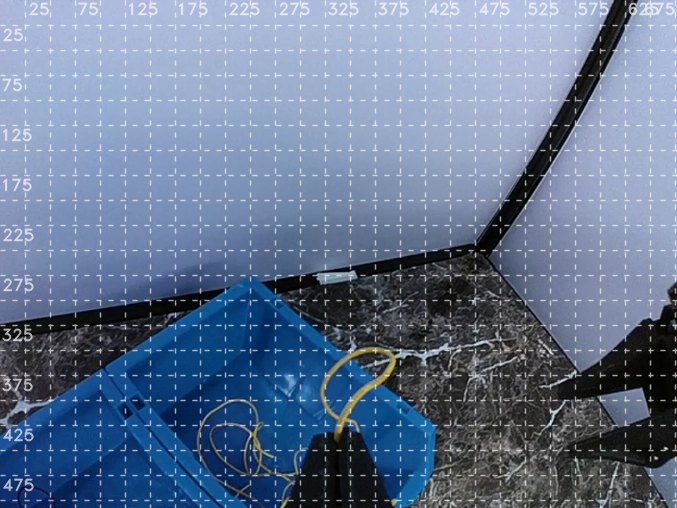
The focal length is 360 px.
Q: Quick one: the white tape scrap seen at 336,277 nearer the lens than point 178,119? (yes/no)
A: no
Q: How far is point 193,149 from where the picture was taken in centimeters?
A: 30.3
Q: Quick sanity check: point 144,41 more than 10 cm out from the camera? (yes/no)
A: yes
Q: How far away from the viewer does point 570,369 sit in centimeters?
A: 50.3
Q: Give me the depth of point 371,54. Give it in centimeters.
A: 31.3
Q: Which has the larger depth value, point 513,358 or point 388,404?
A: point 513,358
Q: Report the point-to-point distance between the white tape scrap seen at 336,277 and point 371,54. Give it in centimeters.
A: 31.2
